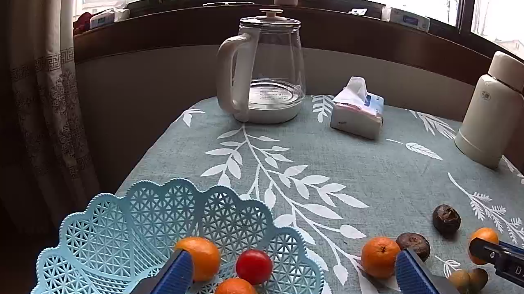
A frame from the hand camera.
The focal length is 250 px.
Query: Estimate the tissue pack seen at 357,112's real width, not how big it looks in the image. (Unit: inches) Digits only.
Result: 3.8
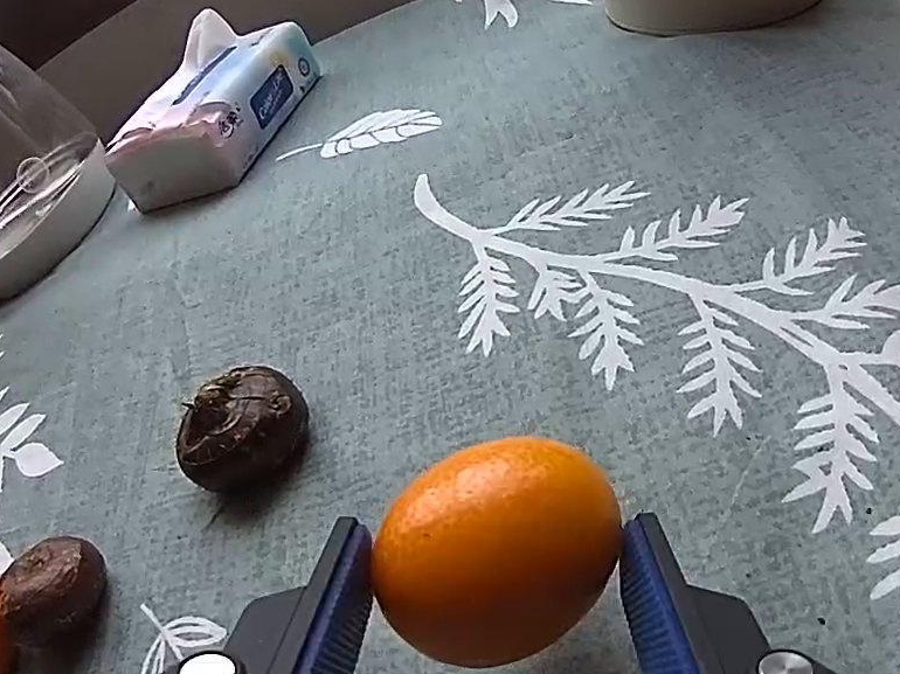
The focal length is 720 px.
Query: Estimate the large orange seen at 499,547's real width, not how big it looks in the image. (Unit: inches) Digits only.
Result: 1.7
